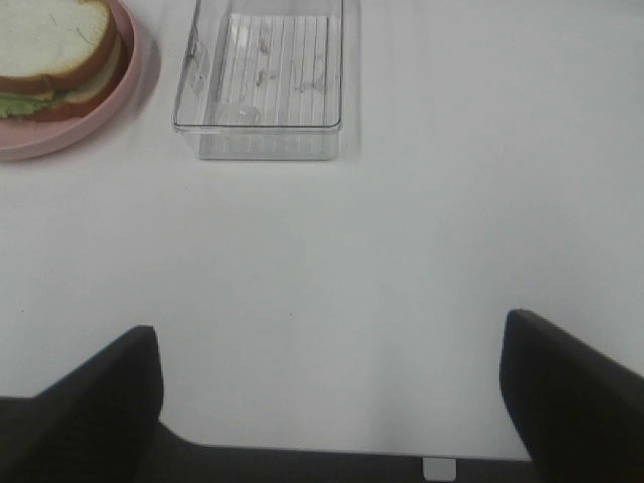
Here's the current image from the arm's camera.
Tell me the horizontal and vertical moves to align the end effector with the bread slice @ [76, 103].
7.8 inches left; 0.6 inches up.
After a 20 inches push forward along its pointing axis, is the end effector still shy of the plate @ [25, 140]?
No.
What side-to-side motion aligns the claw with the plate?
9.5 inches left.
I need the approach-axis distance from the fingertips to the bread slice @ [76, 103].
About 13.1 inches.
